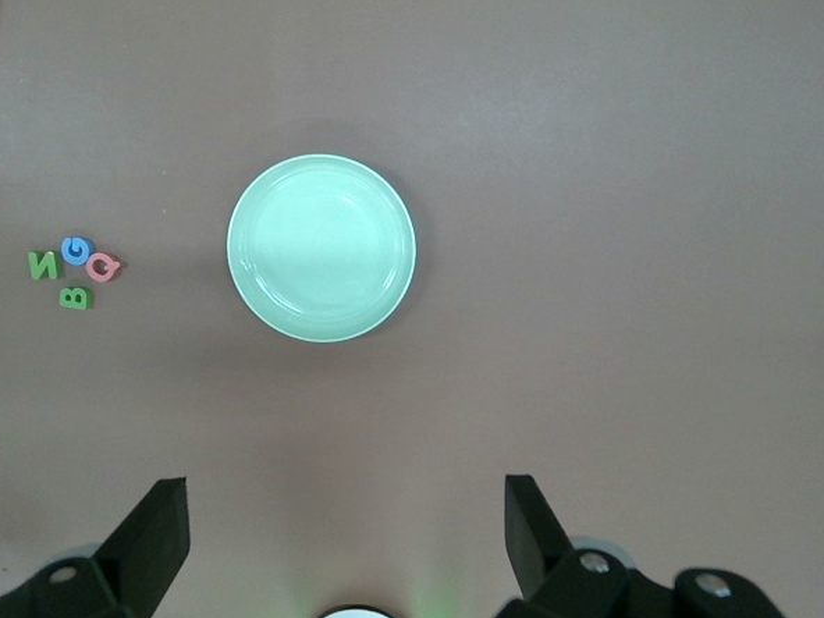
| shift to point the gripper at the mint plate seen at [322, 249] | Left: 50 millimetres; up: 54 millimetres. |
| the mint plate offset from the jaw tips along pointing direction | 430 millimetres. |
